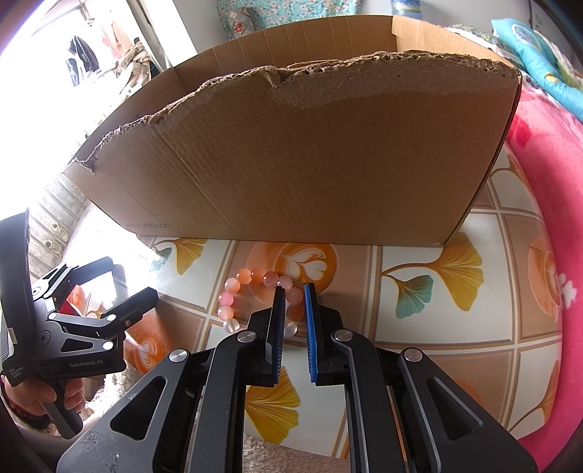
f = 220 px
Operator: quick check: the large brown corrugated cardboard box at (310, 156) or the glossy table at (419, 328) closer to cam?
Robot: The large brown corrugated cardboard box
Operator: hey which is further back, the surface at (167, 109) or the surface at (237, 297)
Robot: The surface at (237, 297)
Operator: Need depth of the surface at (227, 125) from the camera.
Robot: 6.9 cm
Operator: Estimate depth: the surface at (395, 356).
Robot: 7.2 cm
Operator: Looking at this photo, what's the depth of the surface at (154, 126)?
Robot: 6.9 cm
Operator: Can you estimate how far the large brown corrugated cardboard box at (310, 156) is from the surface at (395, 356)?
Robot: 8.3 cm
